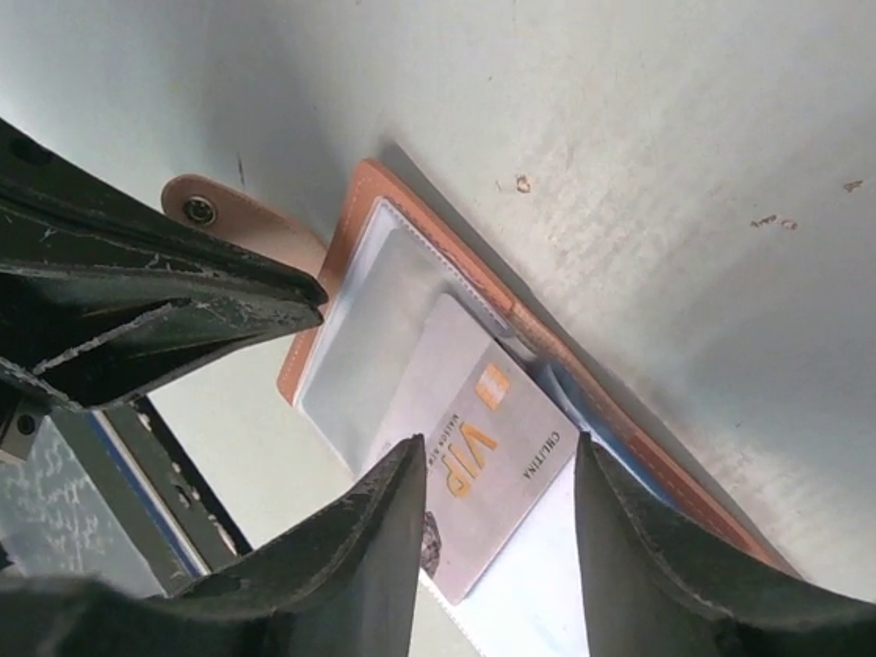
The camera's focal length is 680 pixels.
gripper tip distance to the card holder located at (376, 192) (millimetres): 82
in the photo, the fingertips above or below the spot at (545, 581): above
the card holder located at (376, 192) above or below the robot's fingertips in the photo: above
